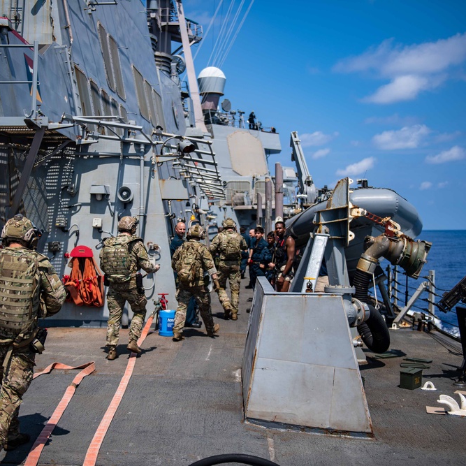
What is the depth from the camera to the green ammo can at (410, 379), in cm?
582.0
